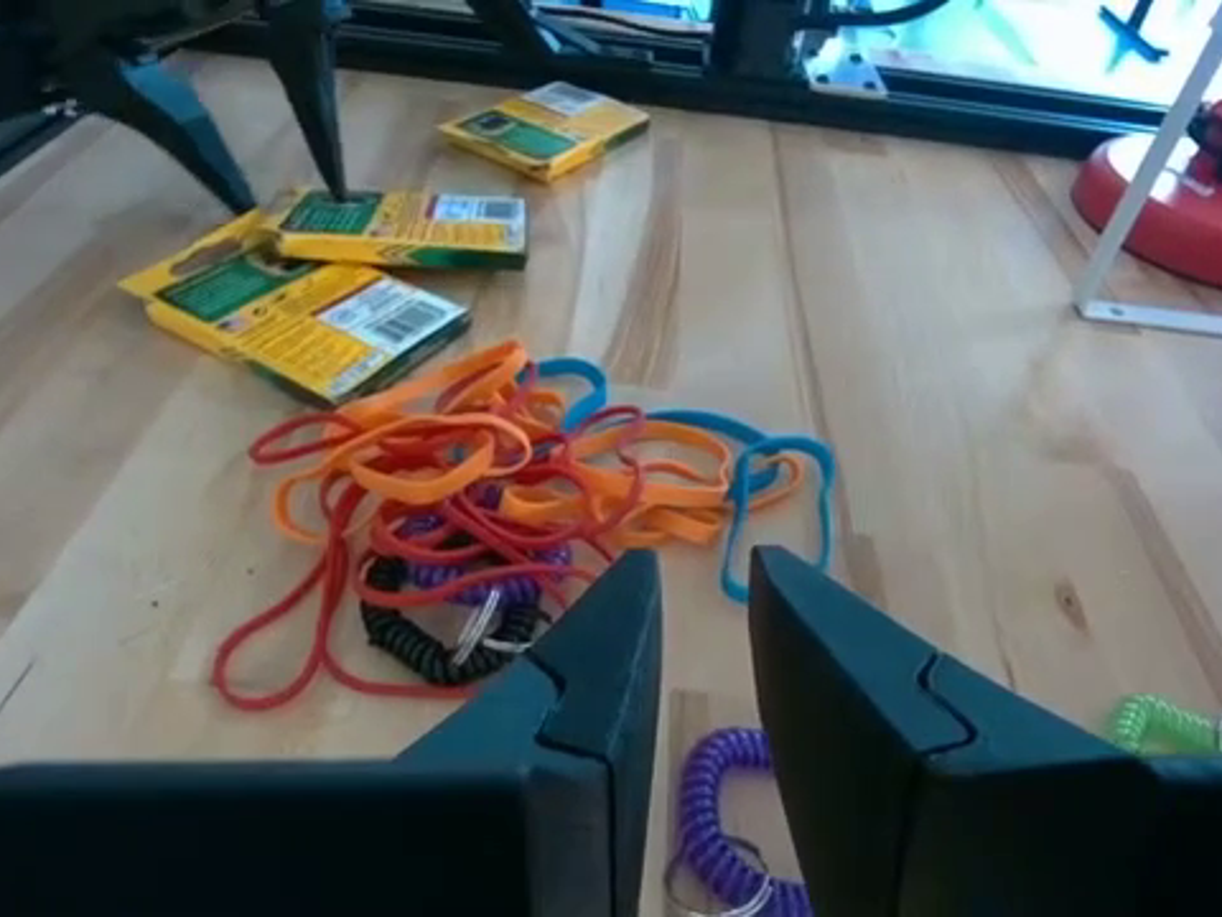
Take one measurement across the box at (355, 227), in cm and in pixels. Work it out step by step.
Real span: about 11.0 cm
Opposite edges: (263, 226), (525, 231)
Span in the image = sqrt((525 - 263)^2 + (231 - 226)^2) = 262 px
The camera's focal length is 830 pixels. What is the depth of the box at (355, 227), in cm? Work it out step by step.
Depth = focal length * real span / span in the image = 830 * 11.0 / 262 = 34.8 cm
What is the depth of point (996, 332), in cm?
37.3
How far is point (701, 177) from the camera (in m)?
0.452
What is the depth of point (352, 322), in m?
0.307
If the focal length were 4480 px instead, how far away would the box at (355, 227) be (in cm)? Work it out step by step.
Depth = focal length * real span / span in the image = 4480 * 11.0 / 262 = 188.1 cm
